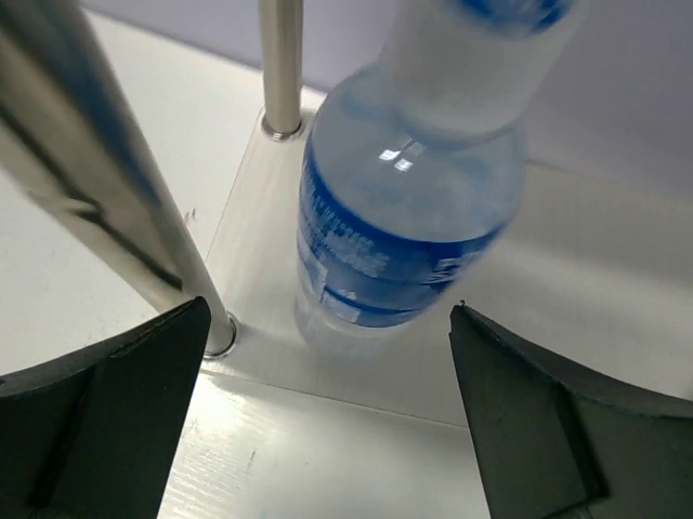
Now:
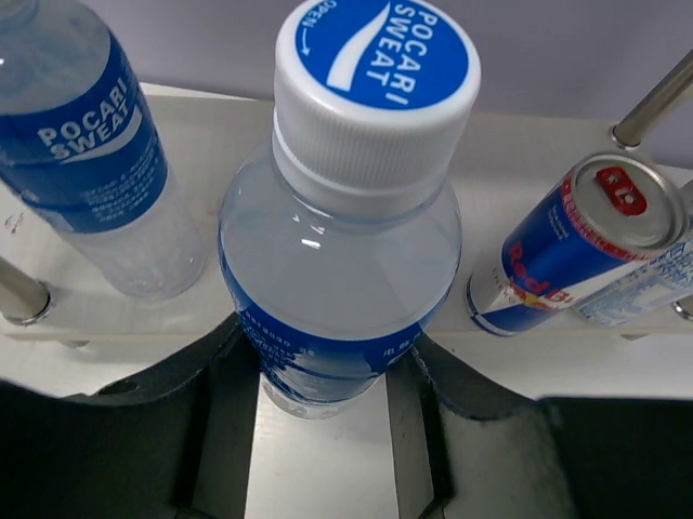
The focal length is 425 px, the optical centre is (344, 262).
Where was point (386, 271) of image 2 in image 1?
moved
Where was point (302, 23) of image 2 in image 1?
moved
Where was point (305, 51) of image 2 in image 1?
moved
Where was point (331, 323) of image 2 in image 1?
moved
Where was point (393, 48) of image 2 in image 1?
moved
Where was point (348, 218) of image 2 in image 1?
moved
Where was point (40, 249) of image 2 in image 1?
[229, 274]
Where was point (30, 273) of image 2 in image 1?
[217, 300]
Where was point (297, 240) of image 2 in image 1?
moved
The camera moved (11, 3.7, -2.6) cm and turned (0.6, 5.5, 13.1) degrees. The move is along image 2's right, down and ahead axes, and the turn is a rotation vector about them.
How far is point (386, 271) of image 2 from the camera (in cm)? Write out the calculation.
Match in image 1: it moved, so can't triangulate
Estimated depth ≈ 8.3 cm
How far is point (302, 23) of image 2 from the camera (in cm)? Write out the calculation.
Match in image 1: it moved, so can't triangulate
Estimated depth ≈ 6.0 cm
